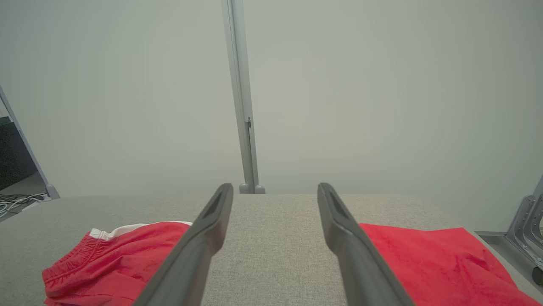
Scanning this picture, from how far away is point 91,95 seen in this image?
777 millimetres

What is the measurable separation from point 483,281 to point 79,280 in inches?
18.99

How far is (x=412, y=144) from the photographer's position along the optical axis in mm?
687

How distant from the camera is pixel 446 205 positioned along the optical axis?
754mm

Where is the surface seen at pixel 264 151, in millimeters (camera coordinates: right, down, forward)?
(-23, -62, 772)

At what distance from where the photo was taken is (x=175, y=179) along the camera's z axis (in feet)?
2.90

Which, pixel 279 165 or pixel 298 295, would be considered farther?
pixel 279 165

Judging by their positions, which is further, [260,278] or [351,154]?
[351,154]

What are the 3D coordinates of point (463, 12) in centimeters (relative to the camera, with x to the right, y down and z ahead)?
(52.5, -42.3, 52.8)

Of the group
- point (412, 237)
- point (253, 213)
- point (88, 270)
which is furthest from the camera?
point (253, 213)

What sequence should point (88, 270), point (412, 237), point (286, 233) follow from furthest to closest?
point (286, 233)
point (412, 237)
point (88, 270)

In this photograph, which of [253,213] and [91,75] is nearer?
[253,213]

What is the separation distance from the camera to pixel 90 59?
72.4 cm

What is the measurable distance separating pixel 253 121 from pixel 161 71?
35.7 cm

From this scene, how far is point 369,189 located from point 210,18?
0.78 metres

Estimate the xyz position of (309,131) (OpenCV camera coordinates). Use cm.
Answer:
(13.3, -12.6, 71.9)

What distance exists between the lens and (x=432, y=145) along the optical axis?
0.68 m

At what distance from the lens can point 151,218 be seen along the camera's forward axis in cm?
43.3

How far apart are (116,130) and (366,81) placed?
0.94m

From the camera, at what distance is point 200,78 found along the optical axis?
0.71 metres

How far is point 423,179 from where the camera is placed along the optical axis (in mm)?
731

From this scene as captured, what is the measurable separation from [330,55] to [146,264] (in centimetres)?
67.1

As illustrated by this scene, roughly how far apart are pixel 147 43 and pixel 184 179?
0.51m
